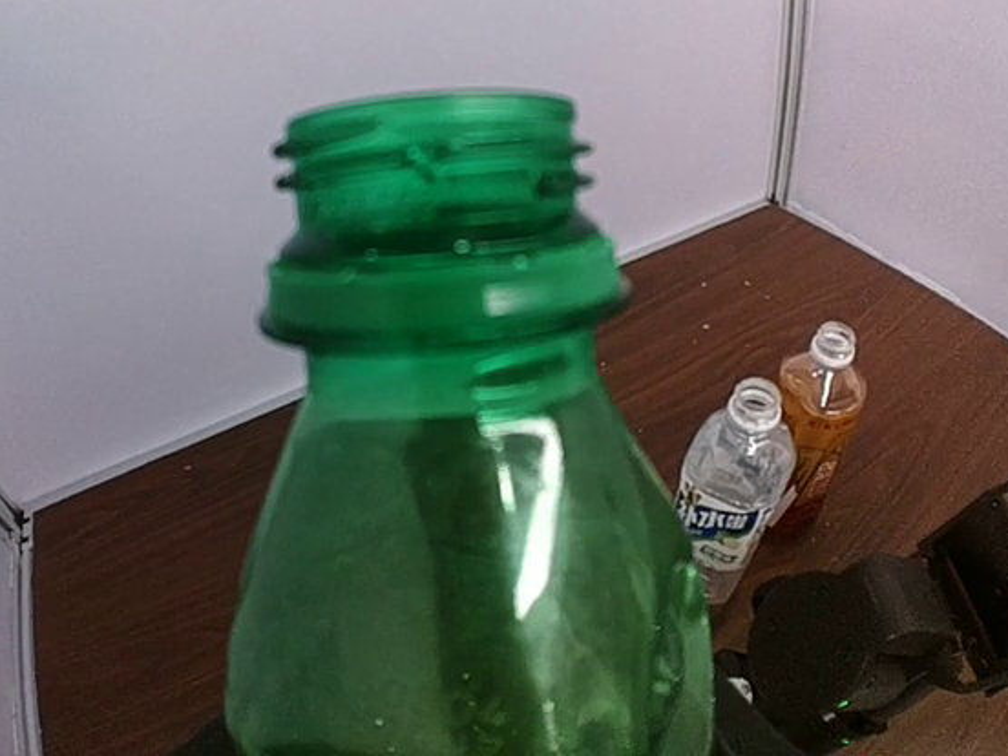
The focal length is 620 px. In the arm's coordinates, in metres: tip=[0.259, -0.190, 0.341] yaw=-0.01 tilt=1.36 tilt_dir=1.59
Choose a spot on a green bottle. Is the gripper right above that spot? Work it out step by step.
Green bottle: at (472, 581)
Going straight down, the gripper lands at: (488, 654)
Error right in the picture ≈ 0.004 m
Error up in the picture ≈ -0.015 m, after correcting for the viewing angle (in raw pixels, the point is above the landing spot)
Picture right, in the arm's axes = (cos(yaw), sin(yaw)) = (cos(-0.01), sin(-0.01)) = (1.000, -0.010)
Picture up, in the arm's axes = (-sin(yaw), cos(yaw)) = (0.010, 1.000)
Move = error right × picture right + error up × picture up = 0.004 × (1.000, -0.010) + (-0.015) × (0.010, 1.000) = (0.004, -0.015) m
New position = tip + move = (0.259, -0.190) + (0.004, -0.015) = (0.263, -0.205) m
Length of the move = √(0.004² + (-0.015)²) = 0.016 m
Lined up (within 0.02 m)? 0.016 < 0.02, so yes
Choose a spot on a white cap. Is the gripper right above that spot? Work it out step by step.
White cap: at (833, 346)
Going straight down, the gripper lands at: (488, 654)
Error right in the picture ≈ 0.218 m
Error up in the picture ≈ 0.251 m
Picture right, in the arm's axes = (cos(yaw), sin(yaw)) = (cos(-0.01), sin(-0.01)) = (1.000, -0.010)
Picture up, in the arm's axes = (-sin(yaw), cos(yaw)) = (0.010, 1.000)
Move = error right × picture right + error up × picture up = 0.218 × (1.000, -0.010) + 0.251 × (0.010, 1.000) = (0.221, 0.249) m
New position = tip + move = (0.259, -0.190) + (0.221, 0.249) = (0.480, 0.059) m
Length of the move = √(0.221² + 0.249²) = 0.333 m
Lined up (within 0.02 m)? 0.333 ≥ 0.02, so no
